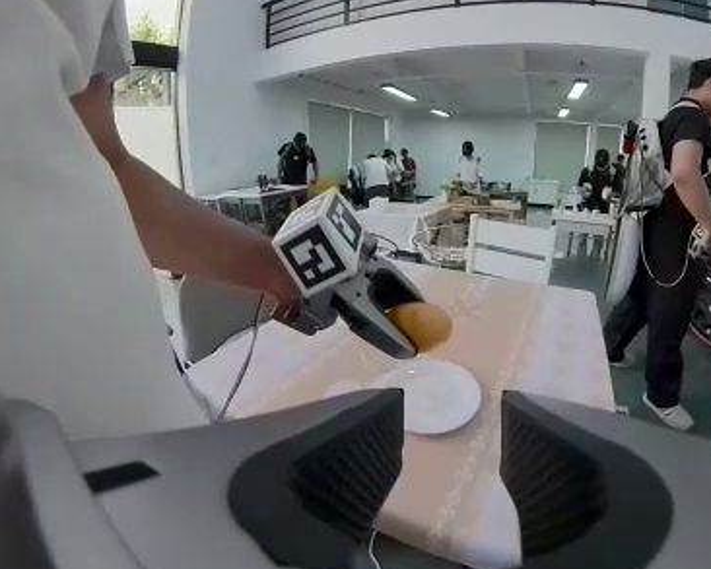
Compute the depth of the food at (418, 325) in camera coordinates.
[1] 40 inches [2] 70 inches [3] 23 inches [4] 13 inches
4
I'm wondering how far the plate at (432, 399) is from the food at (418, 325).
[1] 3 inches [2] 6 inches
2
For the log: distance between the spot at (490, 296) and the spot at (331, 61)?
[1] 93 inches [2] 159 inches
2
